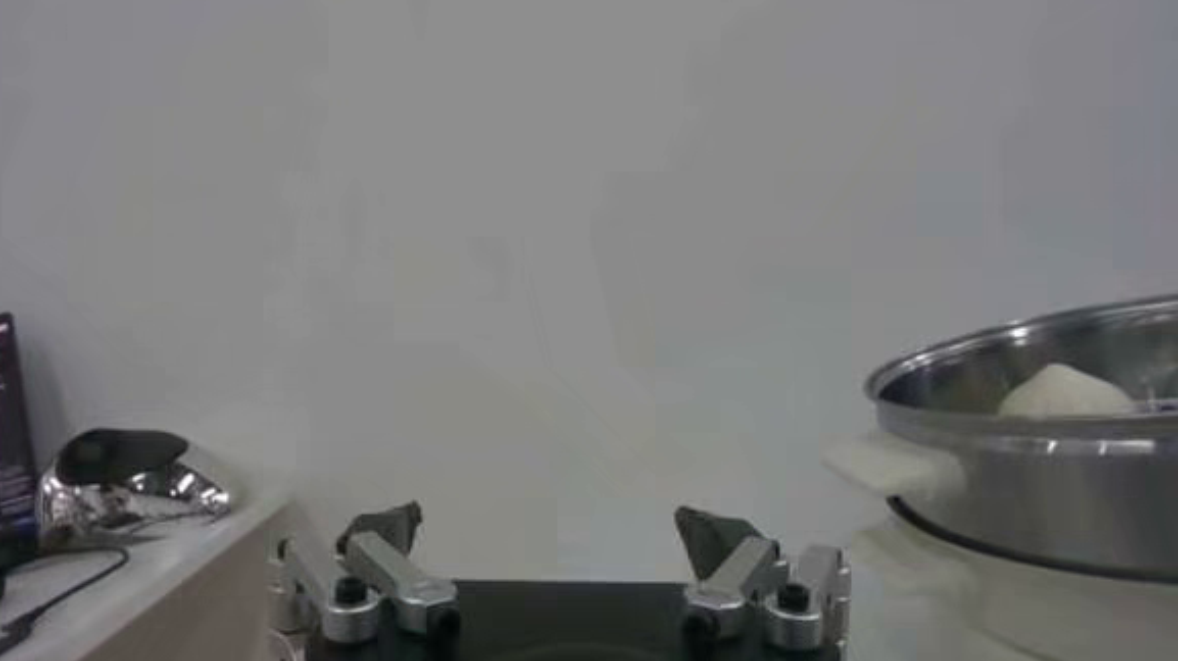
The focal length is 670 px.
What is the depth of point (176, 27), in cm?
69.0
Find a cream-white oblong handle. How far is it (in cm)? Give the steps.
Location: (885, 464)
Edges: (832, 447), (959, 488)
Span in the image = √((959 - 832)² + (488 - 447)²) = 133 px
Physical span ≈ 7.6 cm
Distance from the camera = focal length × physical span / span in the image = 670 × 7.6 / 133 = 38.3 cm
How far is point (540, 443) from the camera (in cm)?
70.3
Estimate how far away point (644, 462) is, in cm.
69.8
